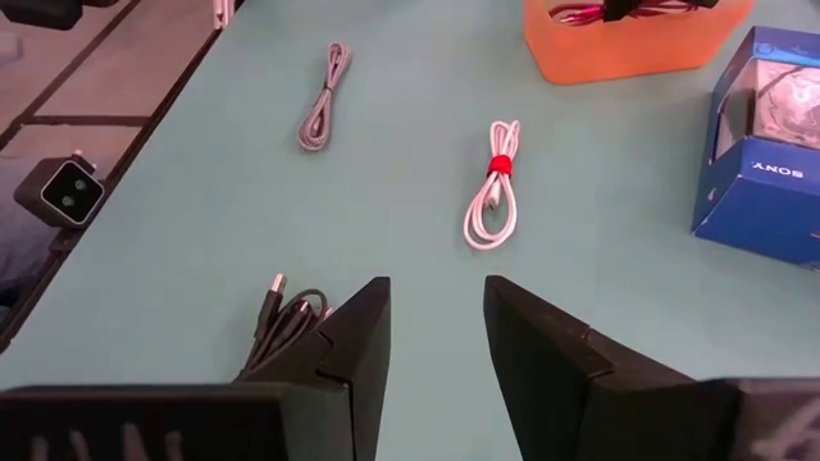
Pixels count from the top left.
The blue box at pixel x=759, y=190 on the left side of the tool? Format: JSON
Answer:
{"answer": false}
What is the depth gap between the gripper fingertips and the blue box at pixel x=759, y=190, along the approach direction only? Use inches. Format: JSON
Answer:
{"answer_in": 6.0}
